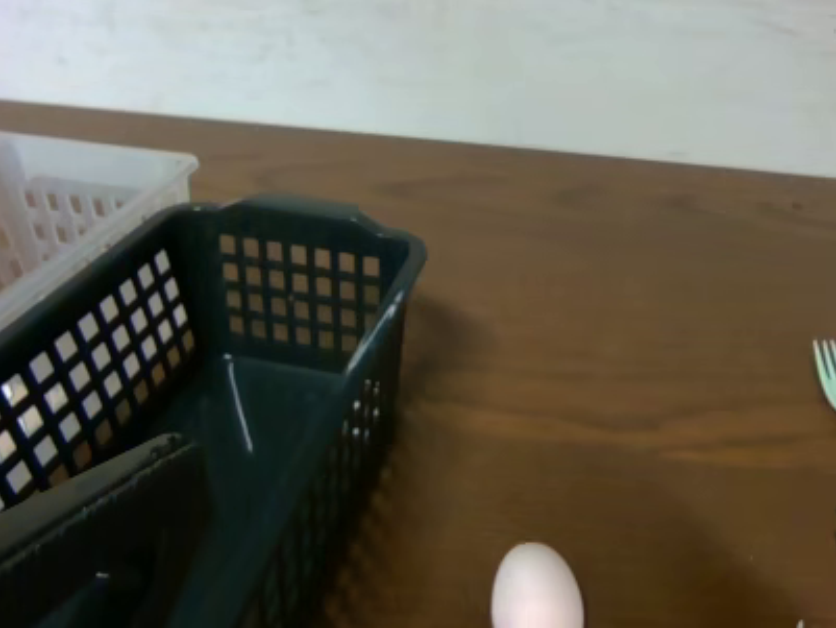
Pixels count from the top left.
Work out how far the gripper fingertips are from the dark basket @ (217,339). 11.7 in.
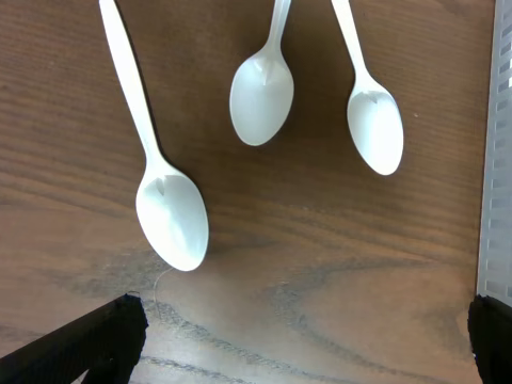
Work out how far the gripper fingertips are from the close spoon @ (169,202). 5.2 in.
